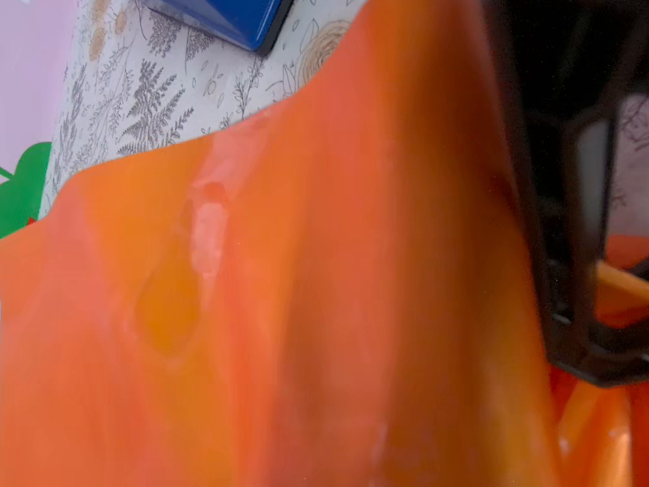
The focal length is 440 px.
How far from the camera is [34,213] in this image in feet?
1.499

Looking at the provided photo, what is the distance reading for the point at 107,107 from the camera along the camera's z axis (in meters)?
0.371

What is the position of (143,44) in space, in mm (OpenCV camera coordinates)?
(-126, -131, 348)

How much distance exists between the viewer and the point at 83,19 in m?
0.437

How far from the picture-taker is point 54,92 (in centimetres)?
46.9

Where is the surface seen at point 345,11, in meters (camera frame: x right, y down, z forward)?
(0.011, -0.097, 0.210)

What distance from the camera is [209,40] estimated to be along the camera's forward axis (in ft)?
0.943

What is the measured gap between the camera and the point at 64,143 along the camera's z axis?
0.417 m

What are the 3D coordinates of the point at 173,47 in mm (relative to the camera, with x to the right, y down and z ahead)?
(-95, -117, 316)

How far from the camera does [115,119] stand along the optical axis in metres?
0.359

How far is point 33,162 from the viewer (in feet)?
1.501

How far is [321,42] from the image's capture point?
0.218 metres
